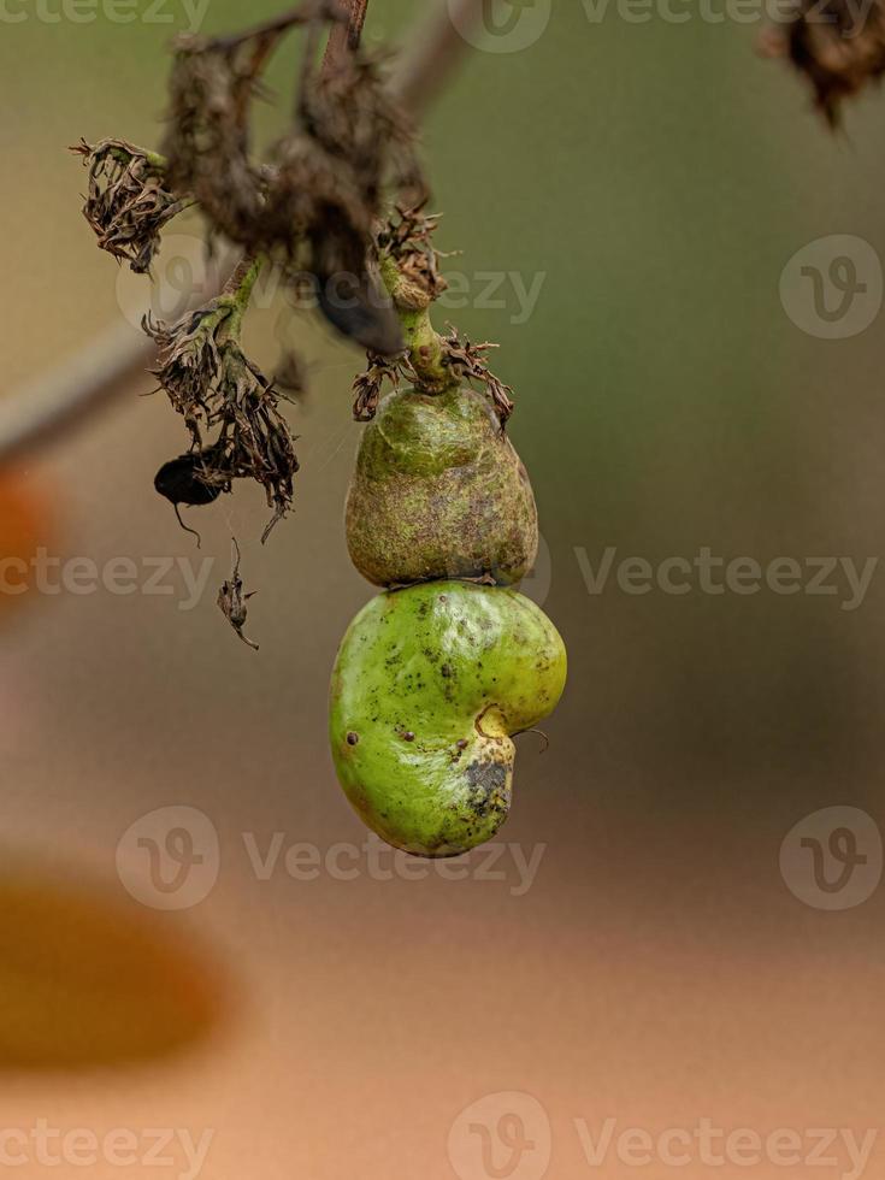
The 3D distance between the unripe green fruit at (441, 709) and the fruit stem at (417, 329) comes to 0.048 m.
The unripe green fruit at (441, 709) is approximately 0.026 m in width.
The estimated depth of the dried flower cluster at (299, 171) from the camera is 0.246 m.
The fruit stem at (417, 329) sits 0.281 m from the camera.
